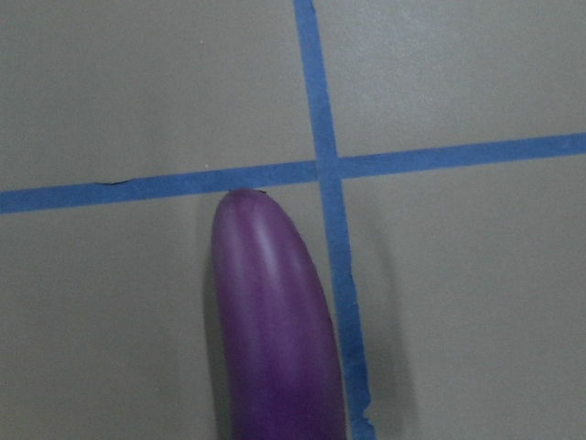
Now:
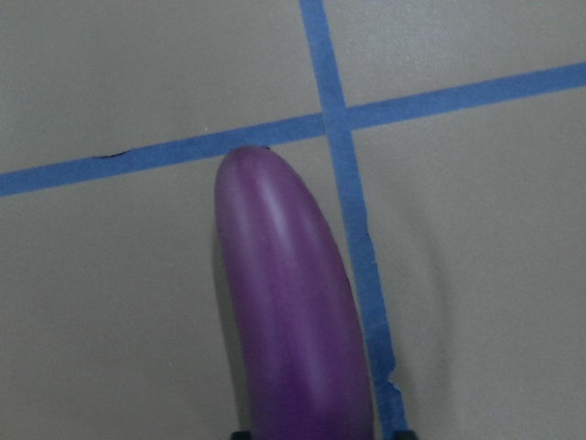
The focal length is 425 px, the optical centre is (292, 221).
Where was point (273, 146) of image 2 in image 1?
[268, 188]
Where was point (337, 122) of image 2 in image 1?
[329, 170]
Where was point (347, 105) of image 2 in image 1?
[339, 156]
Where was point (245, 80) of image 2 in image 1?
[247, 124]
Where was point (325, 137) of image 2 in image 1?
[317, 183]
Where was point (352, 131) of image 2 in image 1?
[343, 180]
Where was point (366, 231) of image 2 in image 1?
[349, 273]
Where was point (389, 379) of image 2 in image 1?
[364, 415]
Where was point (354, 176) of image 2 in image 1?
[342, 221]
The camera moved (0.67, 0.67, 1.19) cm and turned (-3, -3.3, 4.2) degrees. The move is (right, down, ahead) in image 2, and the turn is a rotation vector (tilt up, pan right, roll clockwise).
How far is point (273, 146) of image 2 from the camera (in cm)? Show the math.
In image 1: (268, 188)
Lens distortion: small
Without the rotation = (268, 188) rotated by (3, 3.3, -4.2) degrees = (289, 167)
Disparity in y = 167 - 146 = 21 px
Pixels from centre = 167 - 221 = -54 px
Depth = (focal length · move down - pixels from centre · move ahead) / disparity = (425 · 0.67 - (-54) · 1.19) / 21 = (284.75 - (-64.26)) / 21 = 349.01 / 21 = 16.6 cm
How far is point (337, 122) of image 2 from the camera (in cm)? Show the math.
In image 1: (329, 170)
Lens distortion: small
Without the rotation = (329, 170) rotated by (3, 3.3, -4.2) degrees = (349, 143)
Disparity in y = 143 - 122 = 21 px
Pixels from centre = 143 - 221 = -78 px
Depth = (focal length · move down - pixels from centre · move ahead) / disparity = (425 · 0.67 - (-78) · 1.19) / 21 = (284.75 - (-92.82)) / 21 = 377.57 / 21 = 18.0 cm
